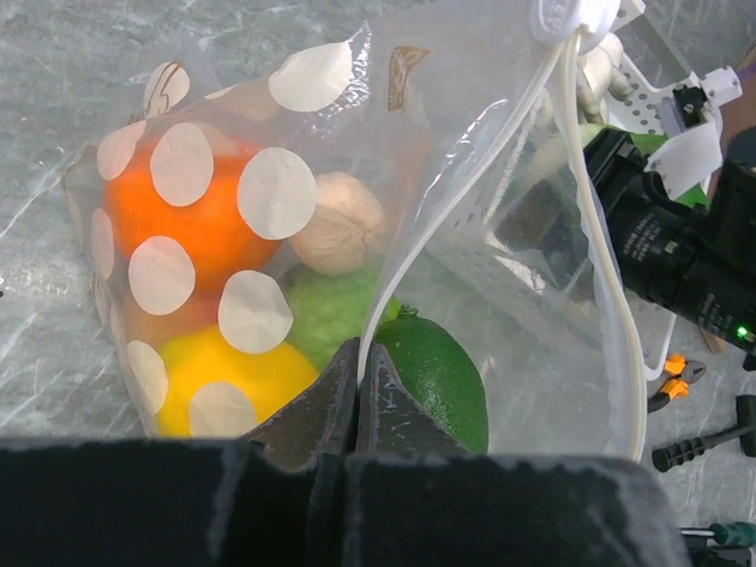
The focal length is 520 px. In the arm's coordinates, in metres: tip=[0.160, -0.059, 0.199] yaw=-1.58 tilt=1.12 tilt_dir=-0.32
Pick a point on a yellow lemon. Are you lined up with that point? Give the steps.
Yellow lemon: pixel (232, 386)
Going straight down, the gripper lands at: (202, 355)
Offset right in the image ≈ -0.019 m (measured in the arm's xy plane; from this camera angle, the point appears right of the landing spot)
Offset up in the image ≈ -0.013 m
Image right, in the arm's axes = (cos(yaw), sin(yaw)) = (cos(-1.58), sin(-1.58)) = (-0.009, -1.000)
Image up, in the arm's axes = (-sin(yaw), cos(yaw)) = (1.000, -0.009)
Move = offset right × image right + offset up × image up = -0.019 × (-0.009, -1.000) + (-0.013) × (1.000, -0.009) = (-0.013, 0.019) m
Goal = tip + move = (0.160, -0.059) + (-0.013, 0.019) = (0.147, -0.040) m
Distance to move = √((-0.013)² + 0.019²) = 0.023 m
Lined up (within 0.02 m)? 0.023 ≥ 0.02, so no
